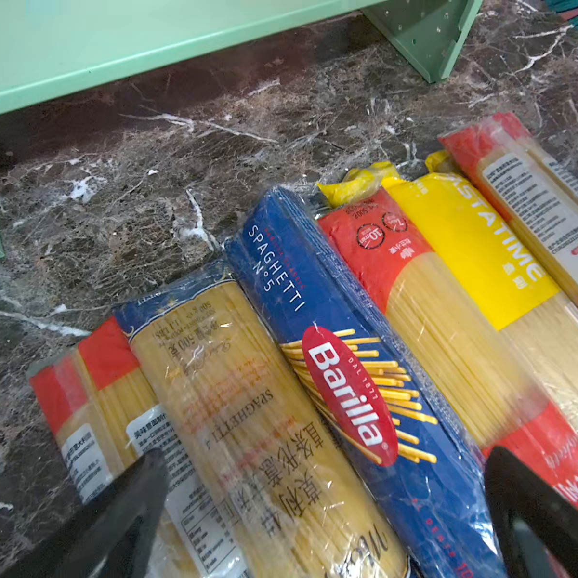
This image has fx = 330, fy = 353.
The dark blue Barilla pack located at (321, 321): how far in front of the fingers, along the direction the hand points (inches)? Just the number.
4.2
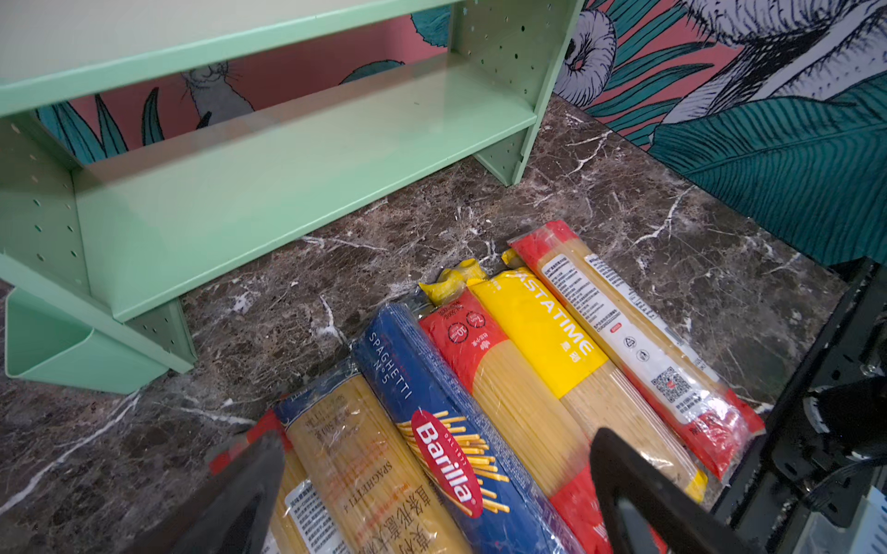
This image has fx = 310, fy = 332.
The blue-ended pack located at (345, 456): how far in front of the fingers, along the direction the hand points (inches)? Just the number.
4.2
